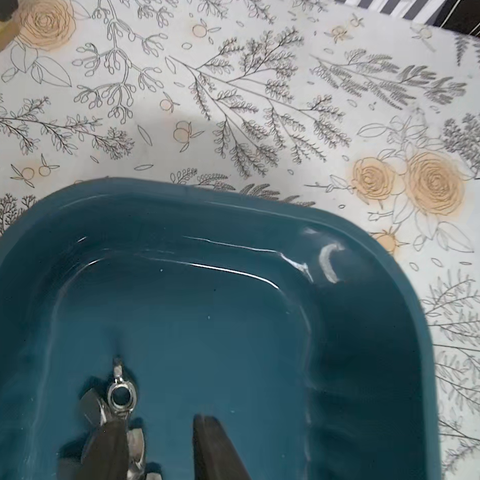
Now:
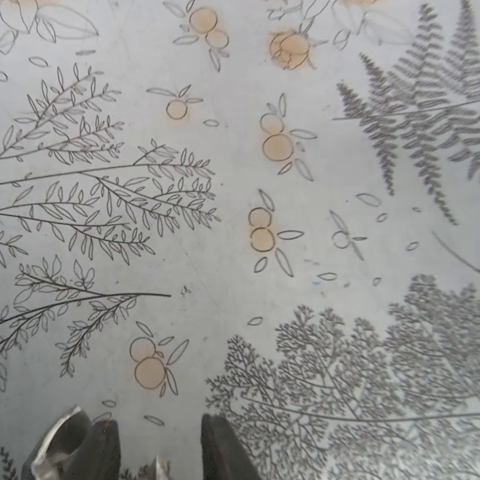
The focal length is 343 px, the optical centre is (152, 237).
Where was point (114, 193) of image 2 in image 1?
[474, 367]
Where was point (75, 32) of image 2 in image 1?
[455, 242]
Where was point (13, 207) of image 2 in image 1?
hidden
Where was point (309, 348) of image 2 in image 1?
out of view
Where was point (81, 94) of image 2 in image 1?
[457, 290]
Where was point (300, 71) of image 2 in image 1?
out of view
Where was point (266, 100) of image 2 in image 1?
out of view
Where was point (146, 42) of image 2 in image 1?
out of view
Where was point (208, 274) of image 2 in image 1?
out of view
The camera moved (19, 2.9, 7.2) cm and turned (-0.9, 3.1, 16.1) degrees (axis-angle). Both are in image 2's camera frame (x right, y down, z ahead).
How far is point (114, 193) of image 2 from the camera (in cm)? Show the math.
Match in image 1: (474, 367)
Lens distortion: small, but non-square pixels can throw off triangulation
Depth: about 12.4 cm
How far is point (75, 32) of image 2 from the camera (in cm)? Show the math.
Match in image 1: (455, 242)
Lens distortion: small, but non-square pixels can throw off triangulation
Depth: about 13.6 cm
